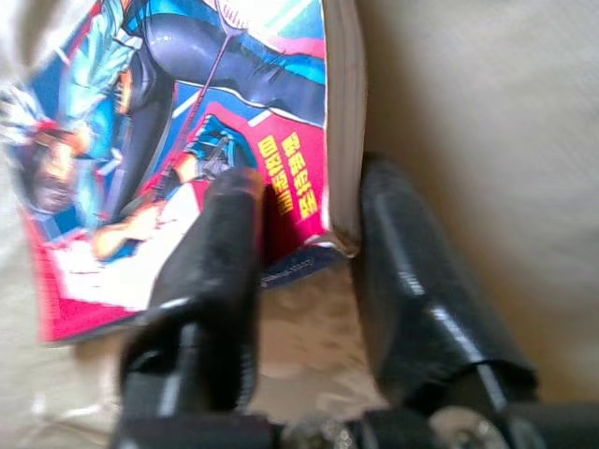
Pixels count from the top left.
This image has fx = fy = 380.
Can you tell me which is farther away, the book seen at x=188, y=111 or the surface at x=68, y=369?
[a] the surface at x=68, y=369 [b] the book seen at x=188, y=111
[a] the surface at x=68, y=369
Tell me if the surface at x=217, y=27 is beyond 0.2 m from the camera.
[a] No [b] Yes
[a] No
